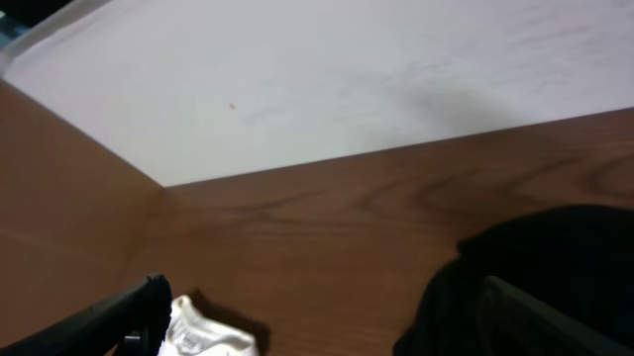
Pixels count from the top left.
Prompt: I need to line up with the black fabric located at 558,251. How far sideways?
1: 264 mm to the left
2: 264 mm to the right
Response: 2

Prompt: How far ahead of the fingertips is the black fabric located at 558,251, measured along the gripper's pointing direction?
1: 359 mm
2: 210 mm
3: 613 mm
Response: 2

